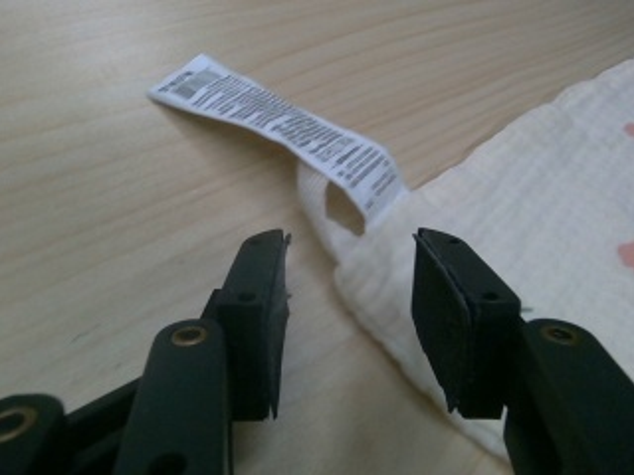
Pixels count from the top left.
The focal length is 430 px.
Input: Compute the norm of the vector from the surface at (280,109) to the surface at (105,444). (Unit: centimetres) Leave out the unit.
Output: 11.7
Input: Distance of the surface at (280,109) from the lens (centimetres)? Leave out the unit.
Output: 15.0
Input: What's the distance from my viewpoint to the surface at (518,282) (centimetres)? Leave out the unit.
Output: 14.1
Input: Report the depth value at the surface at (105,444). (Unit: centimetres) Leave out the unit.
Output: 6.1
Input: quick check: the surface at (218,309) or the surface at (337,424) closer to cam?
Output: surface at (218,309)
